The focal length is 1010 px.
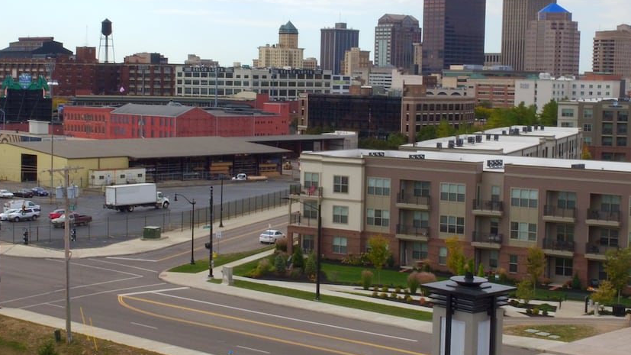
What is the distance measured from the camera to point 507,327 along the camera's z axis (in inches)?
1834

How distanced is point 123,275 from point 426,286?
33.2 meters

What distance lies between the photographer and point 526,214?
6176 centimetres

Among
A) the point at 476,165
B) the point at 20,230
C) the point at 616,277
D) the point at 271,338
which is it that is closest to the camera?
the point at 271,338

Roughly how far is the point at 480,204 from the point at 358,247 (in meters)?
8.62

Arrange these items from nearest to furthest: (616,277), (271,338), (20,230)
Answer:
(271,338), (616,277), (20,230)

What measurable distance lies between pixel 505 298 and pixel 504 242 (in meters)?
34.7

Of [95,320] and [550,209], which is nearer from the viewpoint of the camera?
[95,320]

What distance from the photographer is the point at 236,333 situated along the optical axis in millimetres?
44295

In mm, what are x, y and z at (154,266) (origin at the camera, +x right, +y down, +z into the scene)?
(-10082, 5544, 62460)

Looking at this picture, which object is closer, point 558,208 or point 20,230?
point 558,208

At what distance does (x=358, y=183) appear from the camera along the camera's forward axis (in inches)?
2623

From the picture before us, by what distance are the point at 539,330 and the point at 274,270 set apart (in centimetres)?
2009

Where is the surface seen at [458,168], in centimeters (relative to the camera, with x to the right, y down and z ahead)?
(894, -58, 6425)

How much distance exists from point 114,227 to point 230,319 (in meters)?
34.2

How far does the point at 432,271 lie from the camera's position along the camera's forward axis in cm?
6266

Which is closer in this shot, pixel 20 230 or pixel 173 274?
pixel 173 274

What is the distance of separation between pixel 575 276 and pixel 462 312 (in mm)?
33856

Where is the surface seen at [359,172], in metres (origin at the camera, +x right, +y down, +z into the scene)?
(2.87, -0.30, 66.61)

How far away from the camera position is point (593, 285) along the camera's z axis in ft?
196

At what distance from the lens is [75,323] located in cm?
4645

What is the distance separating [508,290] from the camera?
2778 centimetres

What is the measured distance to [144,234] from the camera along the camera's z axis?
73.2m
